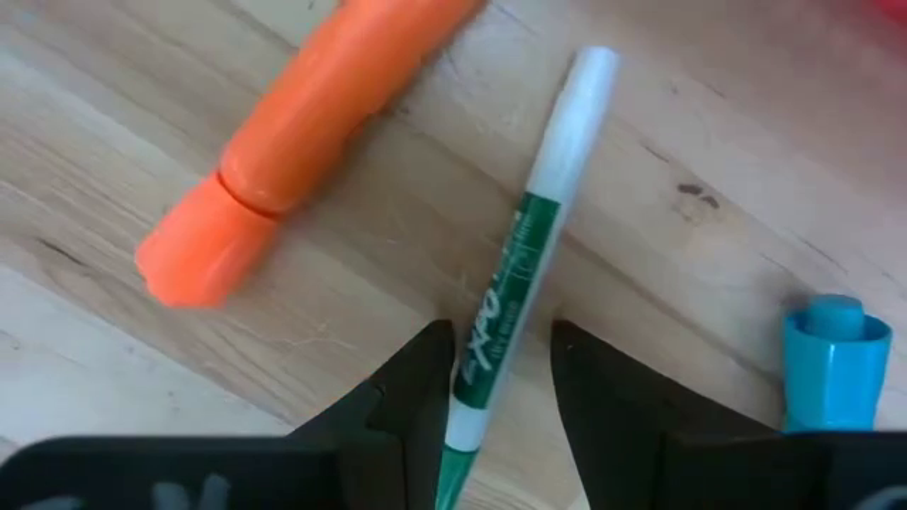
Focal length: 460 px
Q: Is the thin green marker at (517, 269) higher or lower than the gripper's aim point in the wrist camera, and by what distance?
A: Roughly 19 millimeters up.
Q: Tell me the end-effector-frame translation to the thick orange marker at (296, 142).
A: Shift 39 millimeters left, 46 millimeters up and 12 millimeters back.
